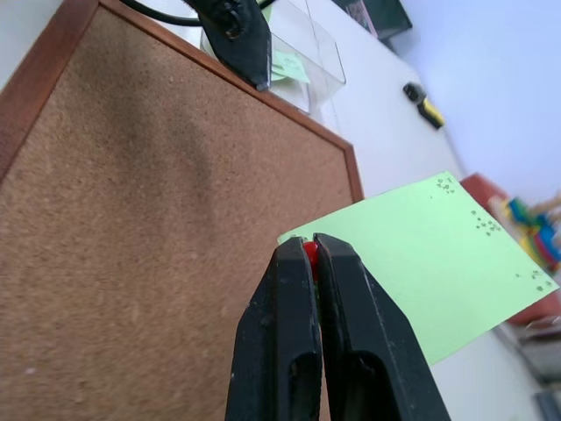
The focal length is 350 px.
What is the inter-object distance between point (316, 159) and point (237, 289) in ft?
0.573

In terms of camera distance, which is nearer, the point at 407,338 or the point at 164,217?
the point at 407,338

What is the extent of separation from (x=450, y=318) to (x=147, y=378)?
127 millimetres

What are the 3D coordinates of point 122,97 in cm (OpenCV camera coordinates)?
(-9.7, -7.3, 21.6)

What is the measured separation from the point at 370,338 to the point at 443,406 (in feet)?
0.048

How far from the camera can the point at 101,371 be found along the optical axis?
142 mm

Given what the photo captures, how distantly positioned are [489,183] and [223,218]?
1.655 feet

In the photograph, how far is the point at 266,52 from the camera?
18.9 cm

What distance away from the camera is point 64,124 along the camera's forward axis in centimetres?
18.3

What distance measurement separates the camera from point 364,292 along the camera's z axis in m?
0.070

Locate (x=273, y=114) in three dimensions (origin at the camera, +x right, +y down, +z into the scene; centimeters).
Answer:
(-0.2, -9.3, 32.4)

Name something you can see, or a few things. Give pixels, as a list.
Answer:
- red pushpin [308,251]

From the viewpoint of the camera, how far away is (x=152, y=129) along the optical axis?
219mm

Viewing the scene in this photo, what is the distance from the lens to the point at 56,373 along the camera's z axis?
0.133m

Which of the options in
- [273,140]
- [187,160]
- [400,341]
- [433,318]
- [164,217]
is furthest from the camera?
[273,140]

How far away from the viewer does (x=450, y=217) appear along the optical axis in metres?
0.148

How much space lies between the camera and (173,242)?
0.192 metres
